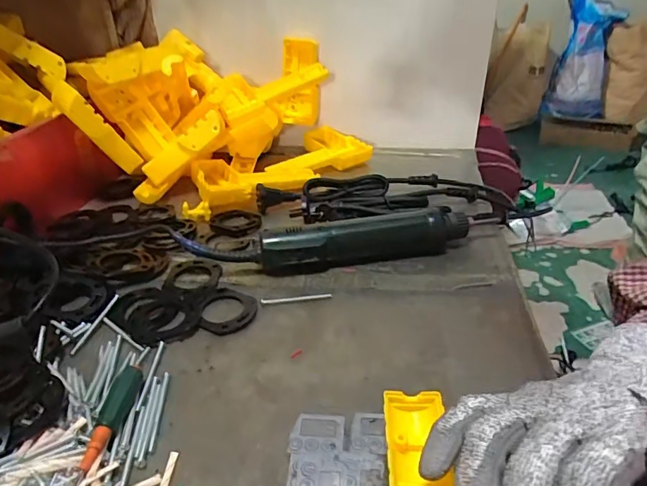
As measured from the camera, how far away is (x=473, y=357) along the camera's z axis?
0.35 metres

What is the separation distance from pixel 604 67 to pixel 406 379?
8.767 ft

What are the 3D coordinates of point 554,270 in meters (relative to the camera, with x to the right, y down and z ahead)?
(0.832, 0.098, 1.665)

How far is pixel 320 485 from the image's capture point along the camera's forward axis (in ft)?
0.87

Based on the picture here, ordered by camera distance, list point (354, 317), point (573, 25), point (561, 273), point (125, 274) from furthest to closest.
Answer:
point (573, 25)
point (561, 273)
point (125, 274)
point (354, 317)

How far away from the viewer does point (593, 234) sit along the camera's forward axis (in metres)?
1.85

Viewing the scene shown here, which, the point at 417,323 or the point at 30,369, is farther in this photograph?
the point at 417,323

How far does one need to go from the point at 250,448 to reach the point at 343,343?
10.5cm

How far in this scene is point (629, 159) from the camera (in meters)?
2.21

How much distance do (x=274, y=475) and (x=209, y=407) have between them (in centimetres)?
7.1

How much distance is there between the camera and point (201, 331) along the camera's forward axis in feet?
1.23

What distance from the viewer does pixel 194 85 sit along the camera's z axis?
0.69 m

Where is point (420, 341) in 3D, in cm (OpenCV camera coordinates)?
(7.6, 7.7, 36.2)

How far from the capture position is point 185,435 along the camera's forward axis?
30.1 centimetres

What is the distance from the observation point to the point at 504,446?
0.661 feet

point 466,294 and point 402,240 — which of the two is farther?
point 402,240

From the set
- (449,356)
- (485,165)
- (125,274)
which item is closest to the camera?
(449,356)

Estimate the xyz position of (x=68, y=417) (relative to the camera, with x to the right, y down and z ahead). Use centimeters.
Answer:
(-16.6, 11.3, 30.0)

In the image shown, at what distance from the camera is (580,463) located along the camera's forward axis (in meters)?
0.17

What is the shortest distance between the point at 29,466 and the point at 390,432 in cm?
20.8

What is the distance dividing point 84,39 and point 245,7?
0.24 meters

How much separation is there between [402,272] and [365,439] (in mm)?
189

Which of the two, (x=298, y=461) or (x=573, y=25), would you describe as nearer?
(x=298, y=461)
